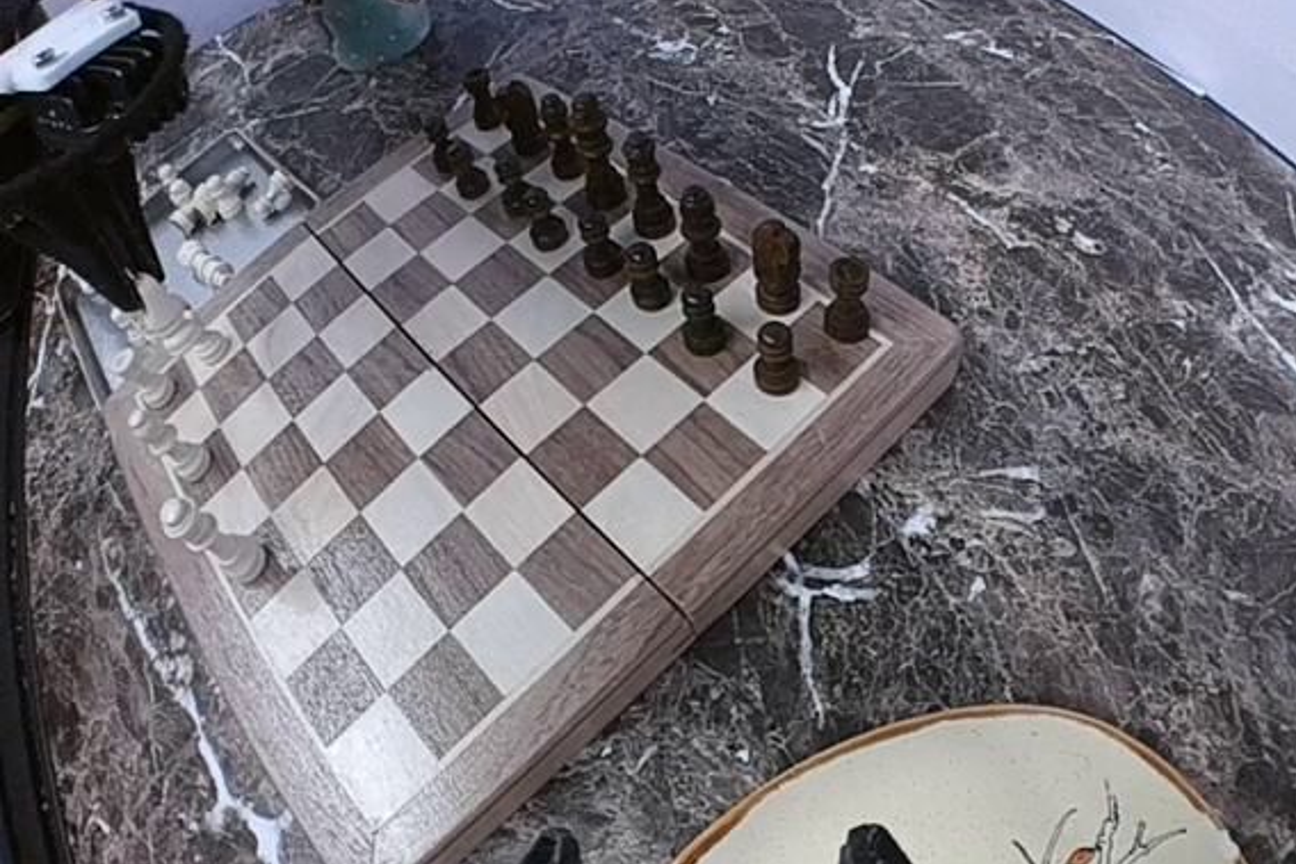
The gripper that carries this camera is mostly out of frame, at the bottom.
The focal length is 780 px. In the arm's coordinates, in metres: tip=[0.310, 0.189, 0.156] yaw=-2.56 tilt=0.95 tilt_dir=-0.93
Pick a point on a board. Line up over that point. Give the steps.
Board: pixel (505, 498)
Where the gripper would land: (752, 859)
Gap right in the picture ≈ -0.081 m
Gap up in the picture ≈ 0.117 m
Picture right, in the arm's axes = (cos(yaw), sin(yaw)) = (cos(-2.56), sin(-2.56)) = (-0.836, -0.549)
Picture up, in the arm's axes = (-sin(yaw), cos(yaw)) = (0.549, -0.836)
Move = gap right × picture right + gap up × picture up = -0.081 × (-0.836, -0.549) + 0.117 × (0.549, -0.836) = (0.132, -0.053) m
Target = tip + move = (0.310, 0.189) + (0.132, -0.053) = (0.442, 0.136) m
Length of the move = √(0.132² + (-0.053)²) = 0.142 m
Lined up before the move (within 0.02 m)? 0.142 ≥ 0.02, so no
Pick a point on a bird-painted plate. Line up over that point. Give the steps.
Bird-painted plate: pixel (1032, 812)
Where the gripper would land: (752, 859)
Gap right in the picture ≈ 0.085 m
Gap up in the picture ≈ 0.007 m
Picture right, in the arm's axes = (cos(yaw), sin(yaw)) = (cos(-2.56), sin(-2.56)) = (-0.836, -0.549)
Picture up, in the arm's axes = (-sin(yaw), cos(yaw)) = (0.549, -0.836)
Move = gap right × picture right + gap up × picture up = 0.085 × (-0.836, -0.549) + 0.007 × (0.549, -0.836) = (-0.067, -0.053) m
Target = tip + move = (0.310, 0.189) + (-0.067, -0.053) = (0.243, 0.136) m
Length of the move = √((-0.067)² + (-0.053)²) = 0.085 m
Lined up before the move (within 0.02 m)? 0.085 ≥ 0.02, so no
